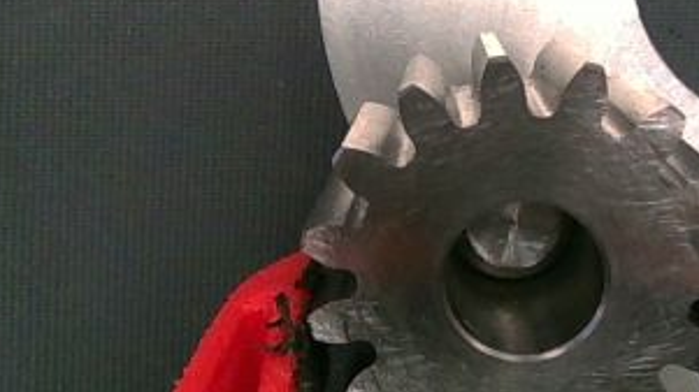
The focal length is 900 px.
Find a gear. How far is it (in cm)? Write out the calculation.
Position in the image: (479, 332)
Endpoints: (335, 163), (689, 367)
Apparent size = sqrt((689 - 335)**2 + (367 - 163)**2) = 409 px
Physical size ~ 3.8 cm
Depth = focal length * physical size / apparent size = 900 * 3.8 / 409 = 8.4 cm
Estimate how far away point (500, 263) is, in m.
0.091
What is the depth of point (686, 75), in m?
0.129
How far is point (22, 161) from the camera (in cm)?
13.0
